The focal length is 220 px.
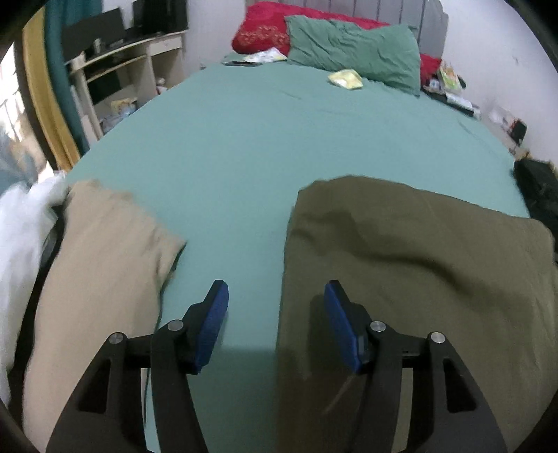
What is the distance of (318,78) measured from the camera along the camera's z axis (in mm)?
596

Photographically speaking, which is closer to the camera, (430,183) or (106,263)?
(106,263)

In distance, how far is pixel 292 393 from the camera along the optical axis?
104 mm

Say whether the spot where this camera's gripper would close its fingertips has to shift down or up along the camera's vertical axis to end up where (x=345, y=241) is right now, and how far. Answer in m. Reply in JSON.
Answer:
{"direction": "up", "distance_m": 0.025}

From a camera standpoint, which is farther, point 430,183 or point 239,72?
point 239,72

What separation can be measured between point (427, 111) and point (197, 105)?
72.3 centimetres

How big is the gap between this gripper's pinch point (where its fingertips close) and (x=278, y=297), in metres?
0.042

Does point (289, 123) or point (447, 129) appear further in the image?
point (447, 129)

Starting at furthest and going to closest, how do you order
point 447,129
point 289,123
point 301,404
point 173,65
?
point 173,65
point 447,129
point 289,123
point 301,404

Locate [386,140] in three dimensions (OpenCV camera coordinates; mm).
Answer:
(203, -162, 332)

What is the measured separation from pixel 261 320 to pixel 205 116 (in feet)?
1.258

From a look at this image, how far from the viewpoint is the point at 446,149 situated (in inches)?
13.92

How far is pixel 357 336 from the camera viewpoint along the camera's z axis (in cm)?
6.8

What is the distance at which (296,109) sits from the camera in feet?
1.279

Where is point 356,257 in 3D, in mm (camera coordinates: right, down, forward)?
(60, 21, 152)

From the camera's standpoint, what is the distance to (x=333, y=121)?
36.4 centimetres

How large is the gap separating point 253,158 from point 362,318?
246mm

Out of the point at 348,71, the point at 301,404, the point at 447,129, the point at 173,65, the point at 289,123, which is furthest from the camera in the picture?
the point at 173,65

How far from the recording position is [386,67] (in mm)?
613

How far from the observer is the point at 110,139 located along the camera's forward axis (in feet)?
1.105

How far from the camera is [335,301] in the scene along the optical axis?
0.094 m

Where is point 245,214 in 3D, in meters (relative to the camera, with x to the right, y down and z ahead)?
(-0.031, -0.014, 0.216)

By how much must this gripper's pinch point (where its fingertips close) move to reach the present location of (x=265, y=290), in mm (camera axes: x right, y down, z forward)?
(-8, 15, 39)

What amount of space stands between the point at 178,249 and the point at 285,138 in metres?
0.233

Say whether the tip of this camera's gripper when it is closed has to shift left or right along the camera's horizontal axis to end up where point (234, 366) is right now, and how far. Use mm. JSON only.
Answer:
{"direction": "left", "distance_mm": 30}

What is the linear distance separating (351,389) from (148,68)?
1607 mm

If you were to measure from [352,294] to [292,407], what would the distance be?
8.6 centimetres
